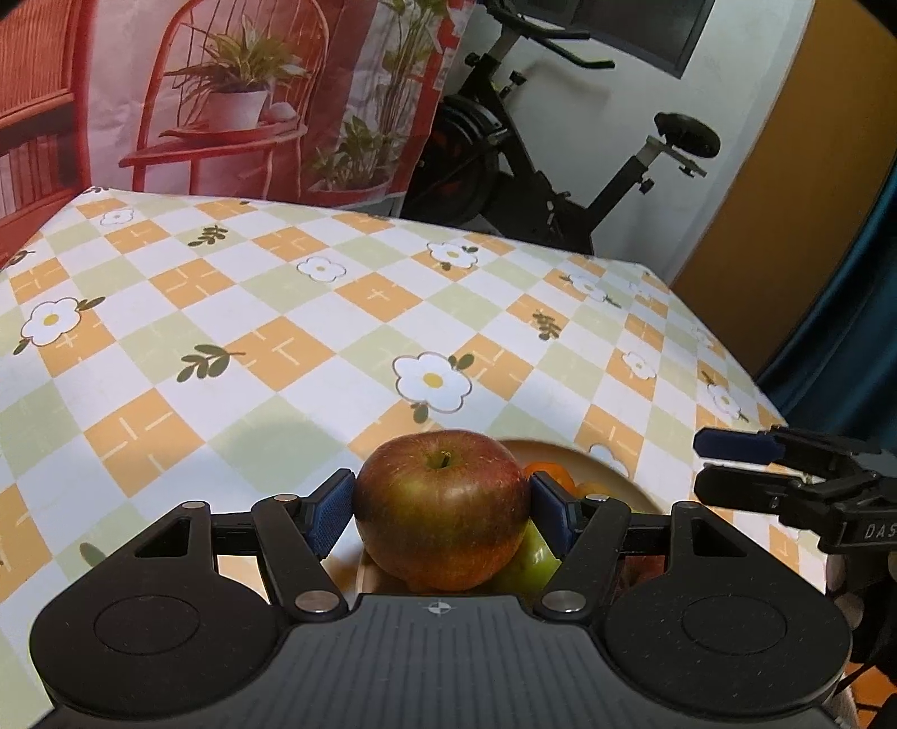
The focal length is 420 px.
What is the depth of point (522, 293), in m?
0.43
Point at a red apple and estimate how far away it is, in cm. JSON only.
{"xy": [440, 502], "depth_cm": 12.3}
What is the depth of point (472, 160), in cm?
123.9
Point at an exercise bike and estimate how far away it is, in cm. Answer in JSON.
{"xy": [459, 183], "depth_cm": 131.6}
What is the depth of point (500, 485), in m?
0.13
